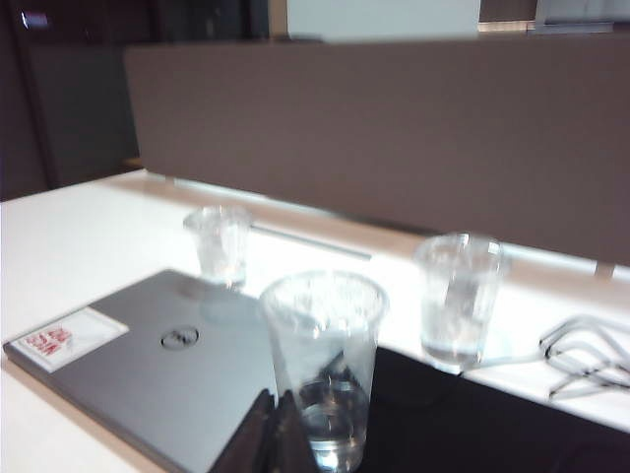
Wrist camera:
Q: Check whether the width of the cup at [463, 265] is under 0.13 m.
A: yes
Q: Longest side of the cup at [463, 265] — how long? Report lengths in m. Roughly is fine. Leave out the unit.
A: 0.14
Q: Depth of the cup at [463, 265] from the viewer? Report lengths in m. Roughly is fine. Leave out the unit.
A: 0.44
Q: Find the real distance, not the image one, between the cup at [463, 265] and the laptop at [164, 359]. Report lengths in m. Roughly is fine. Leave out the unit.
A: 0.32
